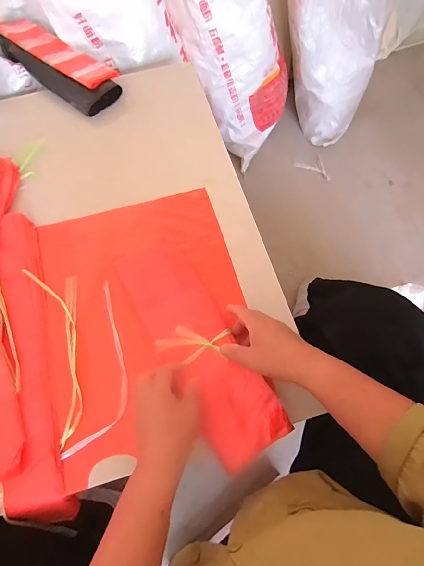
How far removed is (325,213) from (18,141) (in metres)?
0.877

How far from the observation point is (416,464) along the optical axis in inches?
13.03

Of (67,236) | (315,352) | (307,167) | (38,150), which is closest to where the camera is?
(315,352)

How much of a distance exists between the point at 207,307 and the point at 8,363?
30.7 centimetres

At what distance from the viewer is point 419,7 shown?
1.233 meters

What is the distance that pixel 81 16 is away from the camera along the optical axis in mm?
684

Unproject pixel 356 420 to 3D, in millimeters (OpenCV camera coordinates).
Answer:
(162, 154, 372)

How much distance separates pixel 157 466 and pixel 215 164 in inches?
20.92

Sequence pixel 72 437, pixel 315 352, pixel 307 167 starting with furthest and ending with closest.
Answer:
1. pixel 307 167
2. pixel 72 437
3. pixel 315 352

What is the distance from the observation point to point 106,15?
69.6 centimetres

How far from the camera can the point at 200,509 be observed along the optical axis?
0.818 metres

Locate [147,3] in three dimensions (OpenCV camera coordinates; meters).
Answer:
(-0.137, -0.597, 0.709)

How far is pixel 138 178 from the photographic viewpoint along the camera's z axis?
2.218ft

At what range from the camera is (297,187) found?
1150 millimetres

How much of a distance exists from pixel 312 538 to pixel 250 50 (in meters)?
1.036

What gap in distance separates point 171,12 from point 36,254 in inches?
27.11

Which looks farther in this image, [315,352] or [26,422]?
[26,422]

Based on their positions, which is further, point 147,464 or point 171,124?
point 171,124

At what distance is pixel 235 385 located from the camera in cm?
46.1

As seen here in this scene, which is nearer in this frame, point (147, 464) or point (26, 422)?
point (147, 464)

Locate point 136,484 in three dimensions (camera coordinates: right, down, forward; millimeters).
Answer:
(-79, 211, 348)

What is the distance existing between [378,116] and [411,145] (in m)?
0.206

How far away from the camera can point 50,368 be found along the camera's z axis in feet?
1.629
